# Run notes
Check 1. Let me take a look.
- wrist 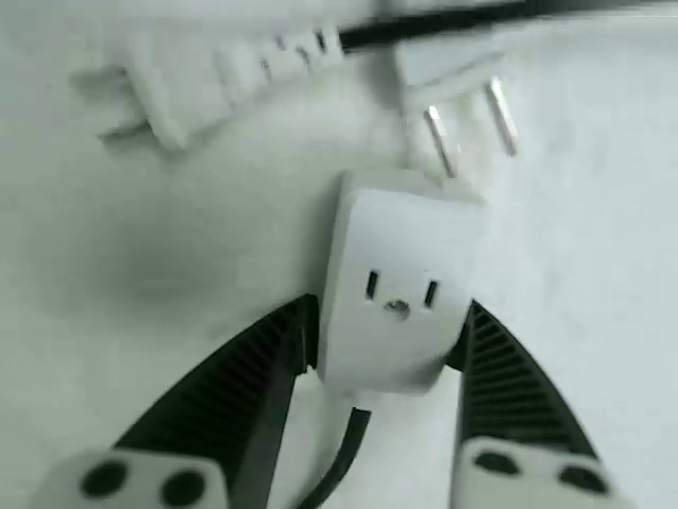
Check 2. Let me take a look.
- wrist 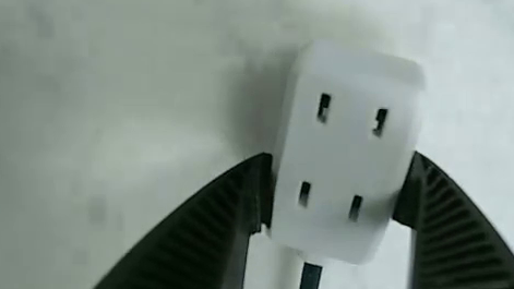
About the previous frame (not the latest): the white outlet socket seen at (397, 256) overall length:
5.3cm
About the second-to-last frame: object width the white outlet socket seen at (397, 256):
3.2cm
